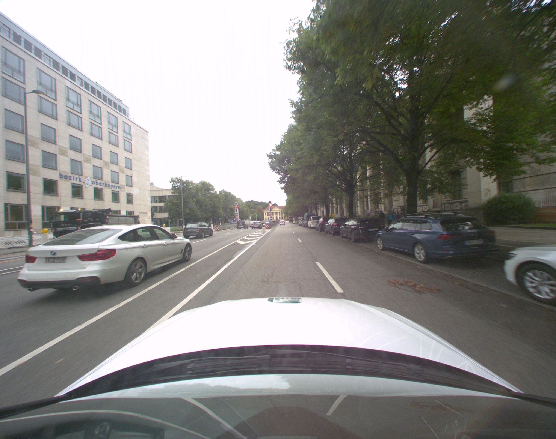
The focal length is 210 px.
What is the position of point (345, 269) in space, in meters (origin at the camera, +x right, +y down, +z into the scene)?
(1.87, 1.51, 6.16)

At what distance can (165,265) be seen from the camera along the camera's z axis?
251 inches

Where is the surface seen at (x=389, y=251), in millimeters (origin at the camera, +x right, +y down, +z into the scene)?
(4621, 1405, 8908)

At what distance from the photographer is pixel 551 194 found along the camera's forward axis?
13742 millimetres

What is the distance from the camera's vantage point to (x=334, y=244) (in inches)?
481

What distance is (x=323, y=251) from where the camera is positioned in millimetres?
9532

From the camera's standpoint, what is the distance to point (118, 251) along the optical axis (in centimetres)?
454

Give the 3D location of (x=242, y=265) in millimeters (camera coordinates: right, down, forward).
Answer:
(-1330, 1580, 6997)

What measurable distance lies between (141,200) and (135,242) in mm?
40585

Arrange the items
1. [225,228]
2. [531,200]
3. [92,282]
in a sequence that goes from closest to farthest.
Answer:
[92,282], [531,200], [225,228]

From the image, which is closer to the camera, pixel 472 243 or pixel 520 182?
pixel 472 243

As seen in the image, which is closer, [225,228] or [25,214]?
[25,214]

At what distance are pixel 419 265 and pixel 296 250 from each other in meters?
5.29

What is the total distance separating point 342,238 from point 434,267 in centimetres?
933

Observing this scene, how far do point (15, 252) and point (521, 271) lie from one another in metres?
8.64

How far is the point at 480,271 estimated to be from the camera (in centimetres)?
531

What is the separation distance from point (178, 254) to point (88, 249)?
3478 millimetres

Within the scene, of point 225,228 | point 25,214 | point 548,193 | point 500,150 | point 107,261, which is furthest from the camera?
point 225,228

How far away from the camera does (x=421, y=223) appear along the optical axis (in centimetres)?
682

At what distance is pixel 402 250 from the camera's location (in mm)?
7641

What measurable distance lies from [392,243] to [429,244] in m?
2.11

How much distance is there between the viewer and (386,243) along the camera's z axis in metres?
8.67
